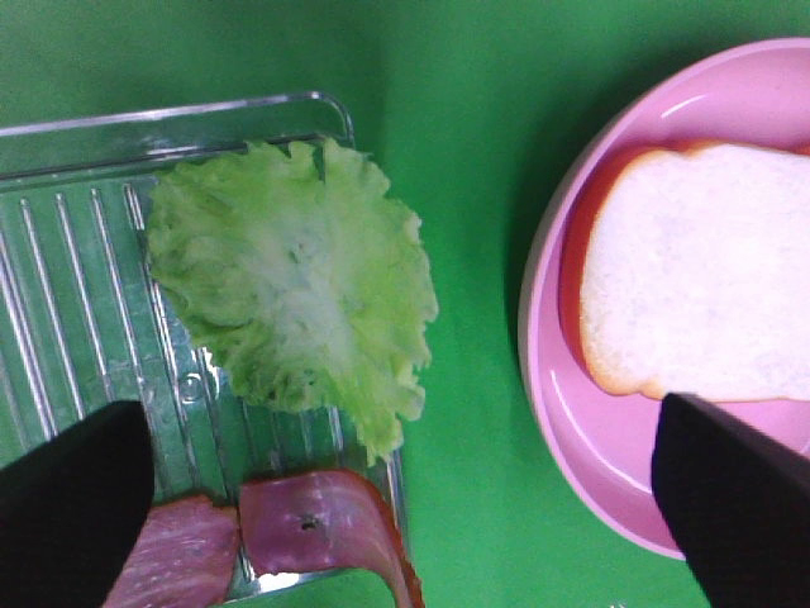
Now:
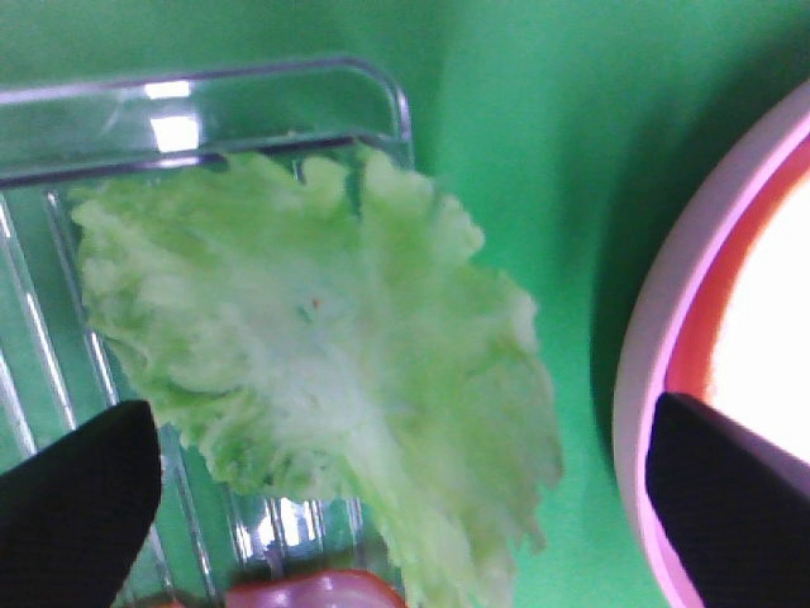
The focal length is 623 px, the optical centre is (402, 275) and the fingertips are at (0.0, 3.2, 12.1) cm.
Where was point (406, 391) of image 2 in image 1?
[357, 293]
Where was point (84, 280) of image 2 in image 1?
[148, 244]
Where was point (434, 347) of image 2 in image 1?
[370, 257]
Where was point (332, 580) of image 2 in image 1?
[319, 475]
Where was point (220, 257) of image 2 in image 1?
[241, 216]
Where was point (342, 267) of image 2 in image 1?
[315, 216]
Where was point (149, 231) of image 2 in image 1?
[198, 199]
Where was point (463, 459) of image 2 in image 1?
[389, 325]
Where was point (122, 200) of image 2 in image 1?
[185, 175]
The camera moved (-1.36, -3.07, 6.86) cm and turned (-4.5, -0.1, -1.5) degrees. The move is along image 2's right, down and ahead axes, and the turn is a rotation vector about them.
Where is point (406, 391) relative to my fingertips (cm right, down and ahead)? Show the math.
Same point in image 1: (357, 293)
Lens distortion: small
Corrected for the turn = (357, 293) rotated by (4.5, 0.1, 1.5) degrees = (358, 243)
Shift in y = 243 − 391 = -148 px
Pixels from centre = 243 − 275 = -32 px
Depth = (focal length × move down − pixels from centre × move ahead) ÷ shift = (623 × (-3.07) − (-32) × 6.86) ÷ (-148) = (-1912.61 − (-219.52)) ÷ (-148) = -1693.09 ÷ (-148) = 11.4 cm
Right of the camera = (x − centre x) × depth ÷ focal length = (406 − 402) × 11.4 ÷ 623 = 0.1 cm
Down from the camera = (y − centre y) × depth ÷ focal length = (391 − 275) × 11.4 ÷ 623 = 2.1 cm
From the fingertips = (right, down, depth) − fingertips = (0.1, 2.1, 11.4) − (0.0, 3.2, 12.1) = (0.1, -1.1, -0.7) cm
Would closing now pinch that exact spot? maybe
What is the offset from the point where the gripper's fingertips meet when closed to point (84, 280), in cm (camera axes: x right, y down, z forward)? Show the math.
Same point in image 1: (148, 244)
Lens distortion: small
Corrected for the turn = (148, 244) rotated by (4.5, 0.1, 1.5) degrees = (149, 188)
Shift in y = 188 − 280 = -92 px
Pixels from centre = 188 − 275 = -87 px
Depth = (focal length × move down − pixels from centre × move ahead) ÷ shift = (623 × (-3.07) − (-87) × 6.86) ÷ (-92) = (-1912.61 − (-596.82)) ÷ (-92) = -1315.79 ÷ (-92) = 14.3 cm
Right of the camera = (x − centre x) × depth ÷ focal length = (84 − 402) × 14.3 ÷ 623 = -7.3 cm
Down from the camera = (y − centre y) × depth ÷ focal length = (280 − 275) × 14.3 ÷ 623 = 0.1 cm
From the fingertips = (right, down, depth) − fingertips = (-7.3, 0.1, 14.3) − (0.0, 3.2, 12.1) = (-7.3, -3.1, 2.2) cm
Would closing now pinch that exact spot? no
